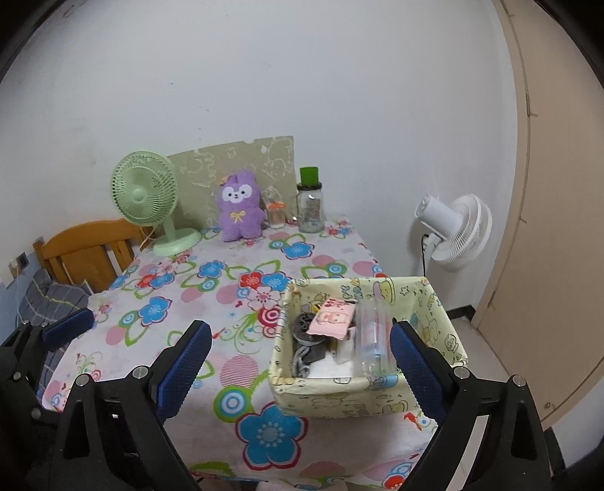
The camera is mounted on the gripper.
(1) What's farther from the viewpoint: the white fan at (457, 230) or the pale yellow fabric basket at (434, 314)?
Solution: white fan
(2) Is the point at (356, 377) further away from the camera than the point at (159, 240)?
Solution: no
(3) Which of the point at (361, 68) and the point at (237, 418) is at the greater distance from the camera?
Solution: point at (361, 68)
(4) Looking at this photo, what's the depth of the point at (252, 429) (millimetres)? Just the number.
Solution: 216
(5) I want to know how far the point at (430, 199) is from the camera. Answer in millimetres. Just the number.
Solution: 635
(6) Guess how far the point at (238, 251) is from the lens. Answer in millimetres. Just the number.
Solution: 605
